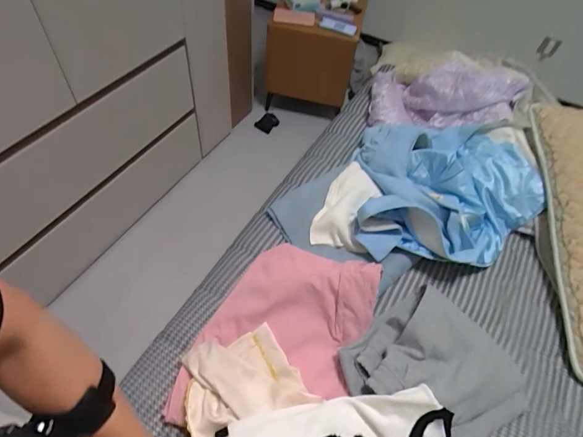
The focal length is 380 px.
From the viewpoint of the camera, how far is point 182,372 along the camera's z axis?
2.157 feet

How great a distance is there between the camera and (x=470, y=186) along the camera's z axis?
0.916m

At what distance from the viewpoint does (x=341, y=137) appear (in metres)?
1.135

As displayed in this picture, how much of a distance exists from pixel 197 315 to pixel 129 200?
1178 millimetres

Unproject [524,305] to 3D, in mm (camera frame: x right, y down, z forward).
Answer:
(525, 196, 846)

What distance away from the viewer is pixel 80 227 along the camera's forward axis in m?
1.636

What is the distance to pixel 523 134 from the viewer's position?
3.287ft

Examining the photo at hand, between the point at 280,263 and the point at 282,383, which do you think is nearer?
the point at 282,383

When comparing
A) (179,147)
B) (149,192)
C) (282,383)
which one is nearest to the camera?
(282,383)

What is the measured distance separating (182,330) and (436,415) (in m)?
0.476

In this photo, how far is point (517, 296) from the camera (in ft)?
2.812

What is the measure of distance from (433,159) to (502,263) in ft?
0.977

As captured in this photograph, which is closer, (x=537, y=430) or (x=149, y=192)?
(x=537, y=430)

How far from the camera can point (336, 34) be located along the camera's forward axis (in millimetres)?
1726

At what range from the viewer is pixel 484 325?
805 millimetres

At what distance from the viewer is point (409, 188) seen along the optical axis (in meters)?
0.952

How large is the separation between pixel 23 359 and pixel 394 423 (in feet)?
1.763

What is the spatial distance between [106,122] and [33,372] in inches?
48.61

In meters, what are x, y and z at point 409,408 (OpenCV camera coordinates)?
(0.192, 0.310, 0.611)

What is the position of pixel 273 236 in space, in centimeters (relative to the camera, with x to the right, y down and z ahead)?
(-4.2, 4.2, 88.2)

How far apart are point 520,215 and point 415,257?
29.2 centimetres

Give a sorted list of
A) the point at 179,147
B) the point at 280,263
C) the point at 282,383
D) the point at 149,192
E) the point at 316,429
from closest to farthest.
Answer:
1. the point at 316,429
2. the point at 282,383
3. the point at 280,263
4. the point at 179,147
5. the point at 149,192

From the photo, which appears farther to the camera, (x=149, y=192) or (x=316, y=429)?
(x=149, y=192)
